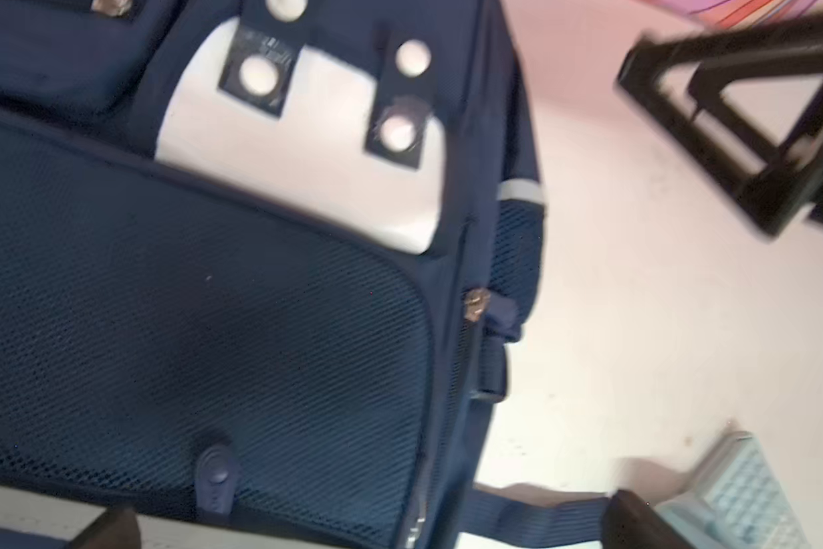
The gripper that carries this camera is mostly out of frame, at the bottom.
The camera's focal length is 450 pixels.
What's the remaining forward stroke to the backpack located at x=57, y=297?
5.9 centimeters

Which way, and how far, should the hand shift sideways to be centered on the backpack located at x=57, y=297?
9.1 centimeters to the left

